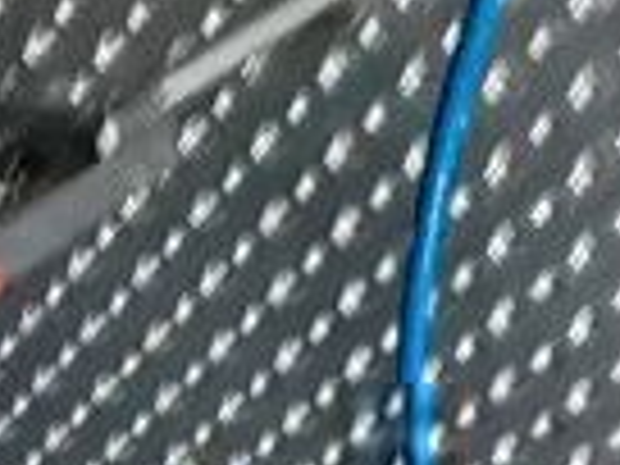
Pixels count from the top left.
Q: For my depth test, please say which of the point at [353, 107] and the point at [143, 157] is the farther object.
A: The point at [353, 107] is the farther one.
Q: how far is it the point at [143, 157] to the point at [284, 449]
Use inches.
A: Roughly 7.0 in.
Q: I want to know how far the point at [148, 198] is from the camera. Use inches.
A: 14.3 in from the camera.
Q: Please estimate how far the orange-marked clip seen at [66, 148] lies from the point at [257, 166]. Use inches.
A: Around 5.4 in, point to point.
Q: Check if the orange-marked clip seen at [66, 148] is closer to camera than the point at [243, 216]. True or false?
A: True
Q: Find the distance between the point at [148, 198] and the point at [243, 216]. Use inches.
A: ~1.1 in
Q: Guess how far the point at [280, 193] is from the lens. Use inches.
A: About 13.6 in.
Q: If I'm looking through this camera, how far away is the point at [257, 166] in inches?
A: 13.6 in or so.
